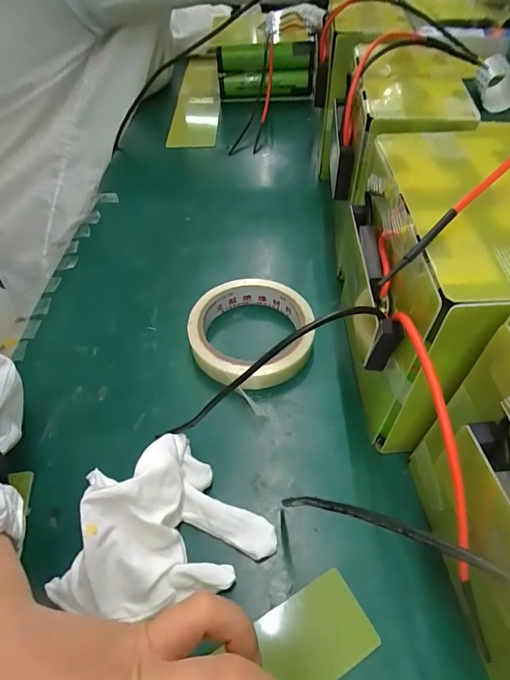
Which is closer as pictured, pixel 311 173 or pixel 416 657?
pixel 416 657

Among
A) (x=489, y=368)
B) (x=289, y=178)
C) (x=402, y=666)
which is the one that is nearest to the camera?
(x=489, y=368)

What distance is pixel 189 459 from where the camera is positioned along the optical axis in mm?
252

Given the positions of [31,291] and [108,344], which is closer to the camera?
[108,344]

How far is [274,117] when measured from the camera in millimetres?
609

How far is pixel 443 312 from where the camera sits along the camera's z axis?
0.17 metres

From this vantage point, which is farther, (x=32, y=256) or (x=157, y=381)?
(x=32, y=256)

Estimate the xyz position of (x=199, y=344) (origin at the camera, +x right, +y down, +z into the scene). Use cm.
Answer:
(-4.3, 0.4, 30.8)

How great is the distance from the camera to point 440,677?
20.0 cm

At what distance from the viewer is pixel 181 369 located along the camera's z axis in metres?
0.32

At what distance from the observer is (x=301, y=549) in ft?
0.78

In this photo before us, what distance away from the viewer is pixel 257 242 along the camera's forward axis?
1.540 feet

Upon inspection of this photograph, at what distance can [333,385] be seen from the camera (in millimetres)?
311

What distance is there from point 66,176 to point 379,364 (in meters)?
0.57

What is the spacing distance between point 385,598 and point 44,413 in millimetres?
252

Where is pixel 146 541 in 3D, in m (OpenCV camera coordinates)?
(-0.059, 0.110, 0.221)

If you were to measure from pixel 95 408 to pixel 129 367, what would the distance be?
4.1 centimetres

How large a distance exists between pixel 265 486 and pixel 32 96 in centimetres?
58.7

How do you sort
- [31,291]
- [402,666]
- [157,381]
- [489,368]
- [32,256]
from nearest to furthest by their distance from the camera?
[489,368] < [402,666] < [157,381] < [32,256] < [31,291]

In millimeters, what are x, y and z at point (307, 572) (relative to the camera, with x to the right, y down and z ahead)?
(30, 132, 229)

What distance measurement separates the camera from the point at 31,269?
2.286 ft

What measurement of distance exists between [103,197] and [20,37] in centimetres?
28.4

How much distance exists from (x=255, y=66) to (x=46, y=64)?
285 mm
